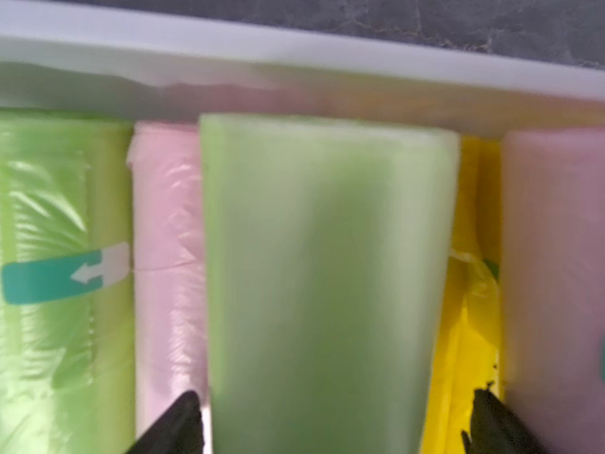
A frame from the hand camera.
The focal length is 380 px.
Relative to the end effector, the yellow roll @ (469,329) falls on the right.
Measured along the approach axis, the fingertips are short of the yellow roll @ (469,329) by 0.5 inches.
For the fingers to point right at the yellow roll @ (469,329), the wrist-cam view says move up.
